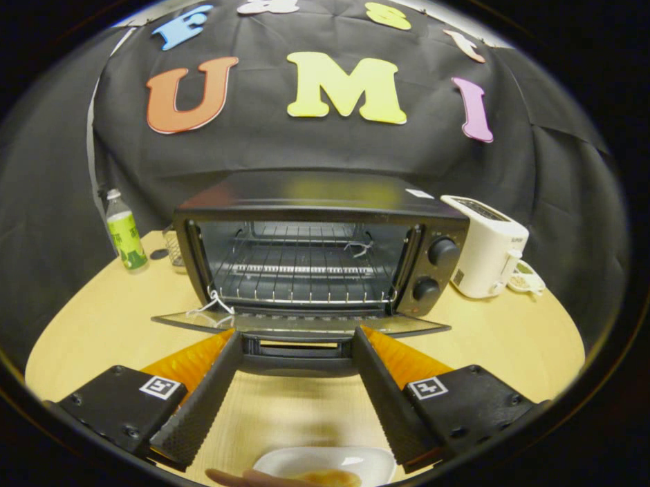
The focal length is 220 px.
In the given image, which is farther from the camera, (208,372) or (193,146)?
(193,146)

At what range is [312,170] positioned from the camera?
1.832 feet

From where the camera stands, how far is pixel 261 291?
0.976 feet

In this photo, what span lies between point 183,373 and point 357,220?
0.639 ft

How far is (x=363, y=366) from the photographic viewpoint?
11.1 cm

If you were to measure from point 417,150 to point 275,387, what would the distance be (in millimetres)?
707

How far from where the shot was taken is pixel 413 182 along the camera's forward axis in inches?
23.96

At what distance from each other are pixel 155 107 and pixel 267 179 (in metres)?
0.56

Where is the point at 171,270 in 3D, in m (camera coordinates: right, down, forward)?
(-0.316, 0.065, 0.380)

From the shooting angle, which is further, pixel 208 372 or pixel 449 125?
pixel 449 125

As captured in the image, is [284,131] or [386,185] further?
[284,131]

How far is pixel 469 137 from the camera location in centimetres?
54.7

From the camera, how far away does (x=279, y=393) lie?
0.18 meters

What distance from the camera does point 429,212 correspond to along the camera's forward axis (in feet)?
0.71

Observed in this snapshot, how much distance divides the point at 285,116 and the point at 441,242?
52.8 cm

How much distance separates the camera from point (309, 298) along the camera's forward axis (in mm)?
294

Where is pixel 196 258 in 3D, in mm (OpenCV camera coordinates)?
(-149, 20, 227)

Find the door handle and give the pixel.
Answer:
(297, 352)

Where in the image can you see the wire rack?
[301,270]
